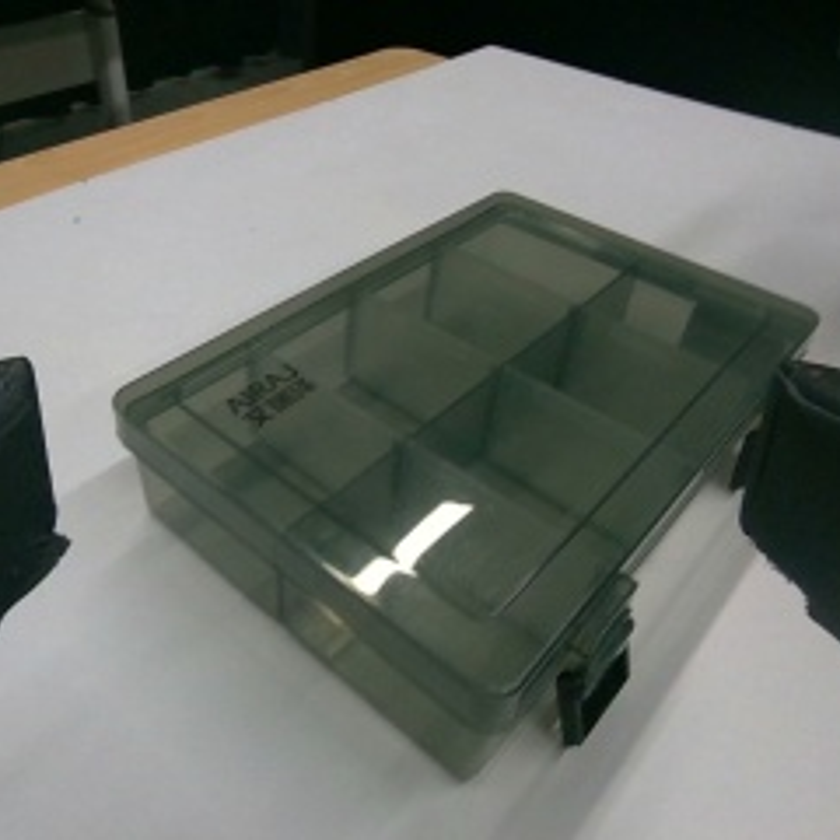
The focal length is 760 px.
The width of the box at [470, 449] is 14 centimeters.
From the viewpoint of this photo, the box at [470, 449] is 25 centimeters away.
